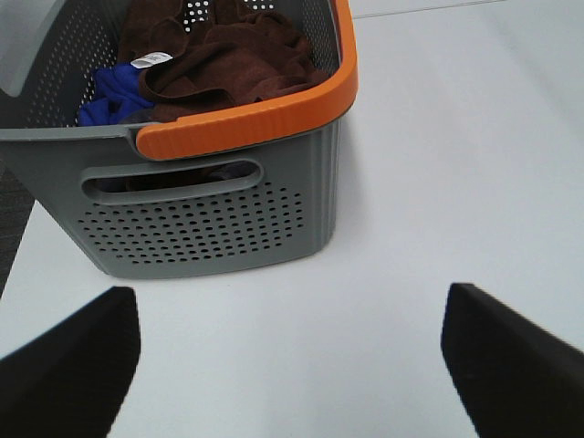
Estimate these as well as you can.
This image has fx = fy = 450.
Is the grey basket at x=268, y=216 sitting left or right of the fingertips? I'm going with left.
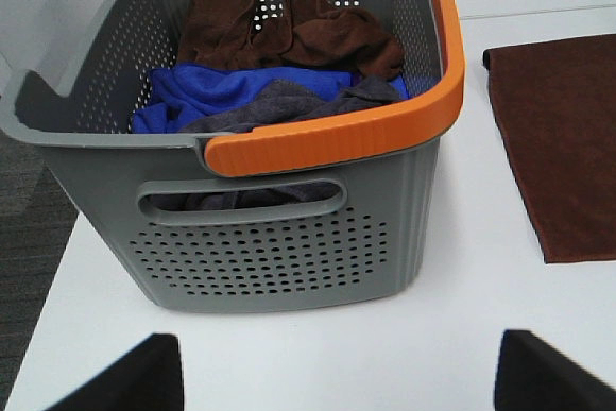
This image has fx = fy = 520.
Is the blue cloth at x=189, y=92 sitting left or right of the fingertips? I'm going with left.
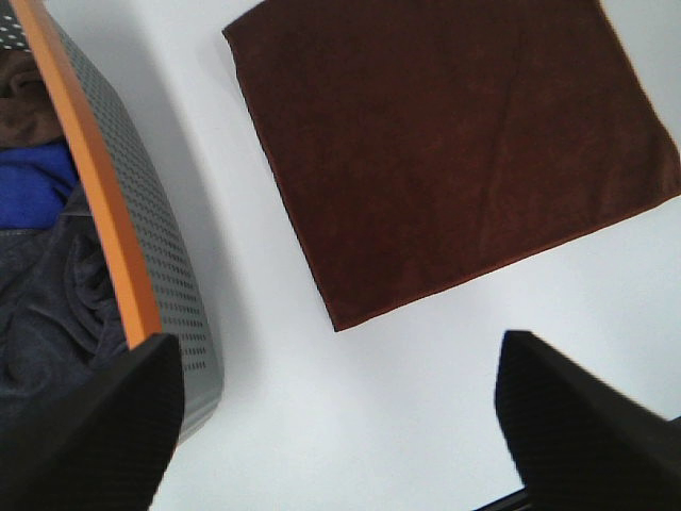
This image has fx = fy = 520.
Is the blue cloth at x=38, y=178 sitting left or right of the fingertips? I'm going with left.
